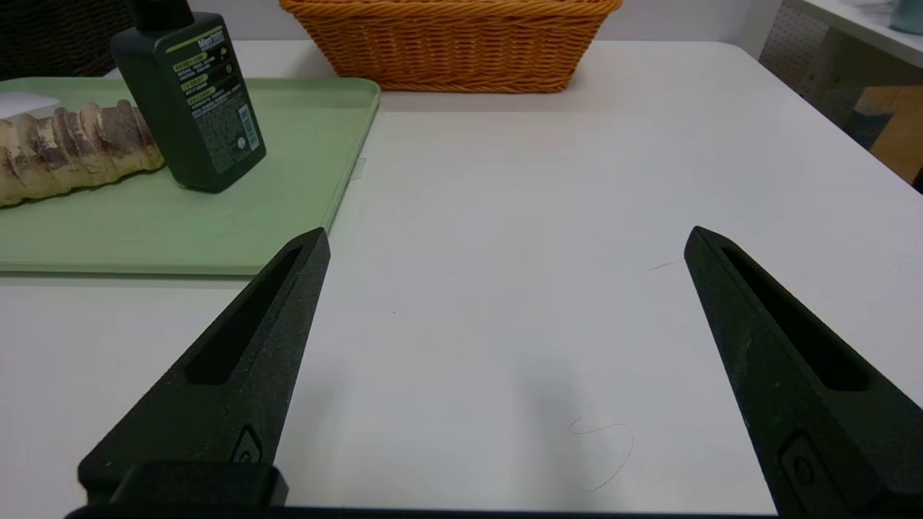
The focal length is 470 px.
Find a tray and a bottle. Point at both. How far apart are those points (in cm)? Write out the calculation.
Tray: pixel (216, 238), depth ≈ 28.8 cm
Bottle: pixel (192, 109), depth ≈ 28.6 cm
Gap across the image ≈ 8.1 cm
Depth gap = 28.8 - 28.6 = 0.2 cm
Total distance = √(gap across the image² + depth gap²) = √(8.1² + 0.2²) = 8.1 cm
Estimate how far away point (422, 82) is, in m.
0.45
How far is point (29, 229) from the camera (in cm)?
29.4
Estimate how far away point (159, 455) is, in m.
0.06
